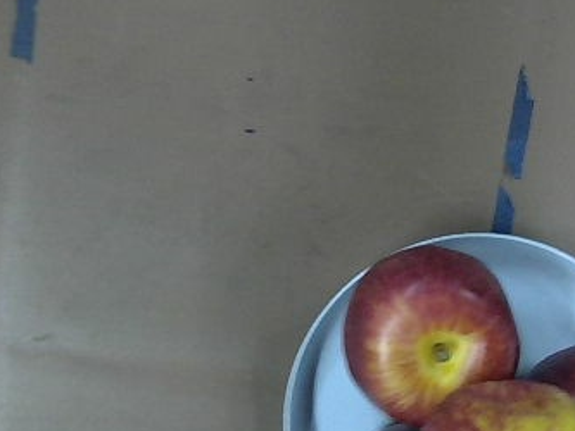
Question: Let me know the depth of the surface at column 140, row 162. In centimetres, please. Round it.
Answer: 39 centimetres

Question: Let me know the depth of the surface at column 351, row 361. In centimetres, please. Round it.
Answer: 33 centimetres

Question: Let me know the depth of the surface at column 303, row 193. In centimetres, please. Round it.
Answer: 39 centimetres

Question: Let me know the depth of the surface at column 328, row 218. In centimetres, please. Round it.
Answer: 39 centimetres

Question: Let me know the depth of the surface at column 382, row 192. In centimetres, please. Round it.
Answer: 38 centimetres

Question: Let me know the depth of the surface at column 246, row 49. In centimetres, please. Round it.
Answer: 38 centimetres

